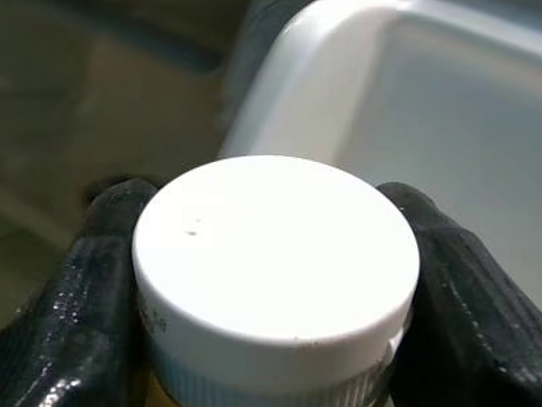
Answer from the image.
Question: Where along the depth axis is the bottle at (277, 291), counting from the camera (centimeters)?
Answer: 6.4 centimeters

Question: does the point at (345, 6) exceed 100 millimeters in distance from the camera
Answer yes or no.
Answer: yes

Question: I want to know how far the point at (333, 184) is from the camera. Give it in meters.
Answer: 0.080 meters

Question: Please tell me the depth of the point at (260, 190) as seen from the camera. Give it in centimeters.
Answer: 7.8 centimeters

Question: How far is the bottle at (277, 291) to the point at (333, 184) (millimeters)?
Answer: 22 millimeters

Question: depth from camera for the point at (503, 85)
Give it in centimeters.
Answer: 19.6 centimeters

